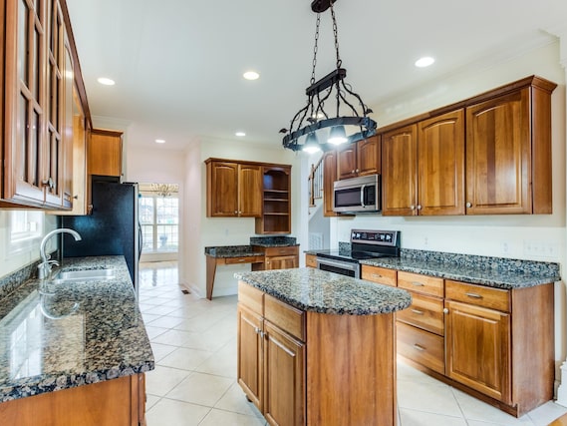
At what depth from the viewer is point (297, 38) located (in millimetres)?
2526

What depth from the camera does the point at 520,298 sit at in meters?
2.22

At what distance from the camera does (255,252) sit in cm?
557

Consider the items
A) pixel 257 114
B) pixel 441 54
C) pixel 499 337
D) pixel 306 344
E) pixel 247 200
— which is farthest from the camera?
pixel 247 200

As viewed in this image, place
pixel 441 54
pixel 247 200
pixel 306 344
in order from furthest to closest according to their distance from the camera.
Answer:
1. pixel 247 200
2. pixel 441 54
3. pixel 306 344

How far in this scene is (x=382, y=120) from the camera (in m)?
3.99

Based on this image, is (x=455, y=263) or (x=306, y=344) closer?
(x=306, y=344)

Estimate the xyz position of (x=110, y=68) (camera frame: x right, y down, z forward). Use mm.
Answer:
(-1565, -1303, 2977)

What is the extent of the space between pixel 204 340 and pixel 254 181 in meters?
2.76

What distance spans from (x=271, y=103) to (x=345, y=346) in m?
3.05

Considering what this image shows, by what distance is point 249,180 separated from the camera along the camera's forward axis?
551 centimetres

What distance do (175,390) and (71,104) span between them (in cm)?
215

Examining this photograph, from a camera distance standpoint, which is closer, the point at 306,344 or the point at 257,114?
the point at 306,344

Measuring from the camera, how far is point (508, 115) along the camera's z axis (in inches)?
97.9

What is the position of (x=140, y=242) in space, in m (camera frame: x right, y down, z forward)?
(-1.93, 0.40, 4.44)

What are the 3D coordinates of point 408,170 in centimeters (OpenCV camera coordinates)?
(121, -42, 328)

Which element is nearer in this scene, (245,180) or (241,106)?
(241,106)

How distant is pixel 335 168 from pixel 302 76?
52.0 inches

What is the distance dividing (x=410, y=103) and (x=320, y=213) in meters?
3.75

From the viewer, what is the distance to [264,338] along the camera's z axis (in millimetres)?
1982

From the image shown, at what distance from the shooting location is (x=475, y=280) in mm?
2357

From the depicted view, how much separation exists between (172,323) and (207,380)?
160 centimetres

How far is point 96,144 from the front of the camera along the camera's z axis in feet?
12.0
